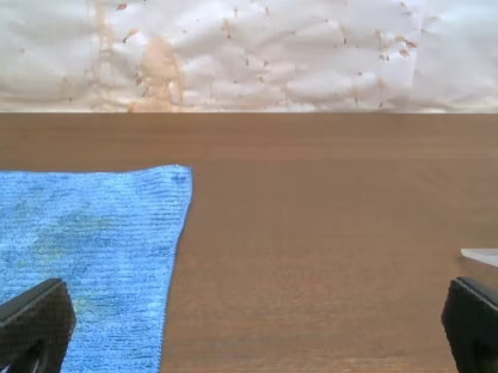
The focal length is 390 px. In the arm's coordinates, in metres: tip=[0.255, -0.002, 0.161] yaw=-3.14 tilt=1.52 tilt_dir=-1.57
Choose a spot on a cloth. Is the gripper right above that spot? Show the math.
Cloth: pixel (0, 230)
Where the gripper would land: below the image
Error right in the image ≈ -0.248 m
Error up in the image ≈ 0.203 m
Image right, in the arm's axes = (cos(yaw), sin(yaw)) = (cos(-3.14), sin(-3.14)) = (-1.000, -0.002)
Image up, in the arm's axes = (-sin(yaw), cos(yaw)) = (0.002, -1.000)
Move = error right × image right + error up × image up = -0.248 × (-1.000, -0.002) + 0.203 × (0.002, -1.000) = (0.248, -0.203) m
New position = tip + move = (0.255, -0.002) + (0.248, -0.203) = (0.503, -0.205) m
Length of the move = √(0.248² + (-0.203)²) = 0.320 m
Lined up (within 0.02 m)? 0.320 ≥ 0.02, so no
